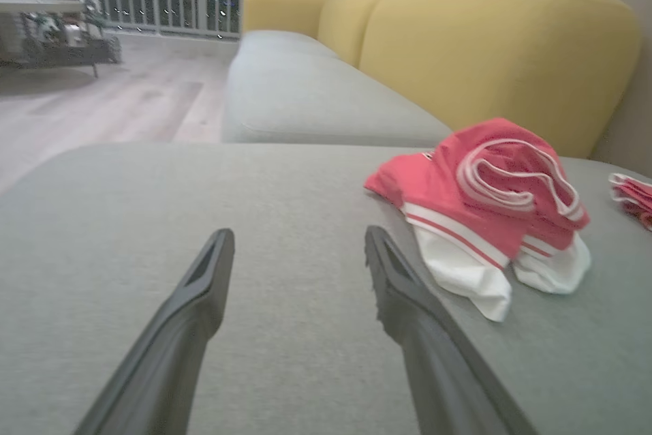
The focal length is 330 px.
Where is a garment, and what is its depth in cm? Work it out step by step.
Pixel: (484, 205)
Edges: (422, 258), (566, 179)
Size in pixels = √((566 - 422)² + (258 - 179)²) = 164 px
True size ≈ 13.5 cm
Distance = focal length × true size / size in pixels = 330 × 13.5 / 164 = 27.2 cm
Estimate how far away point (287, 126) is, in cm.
70.8
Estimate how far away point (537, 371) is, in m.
0.23
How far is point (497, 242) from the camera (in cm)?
27.2
